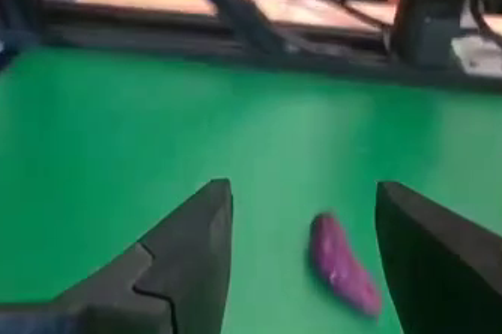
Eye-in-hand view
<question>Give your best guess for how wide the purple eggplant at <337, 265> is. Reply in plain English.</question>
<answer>Approximately 2.1 cm.</answer>
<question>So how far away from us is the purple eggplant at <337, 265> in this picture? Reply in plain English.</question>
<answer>It's roughly 25.2 cm from the lens.</answer>
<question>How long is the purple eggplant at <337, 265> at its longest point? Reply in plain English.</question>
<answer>I make the purple eggplant at <337, 265> about 5.6 cm.</answer>
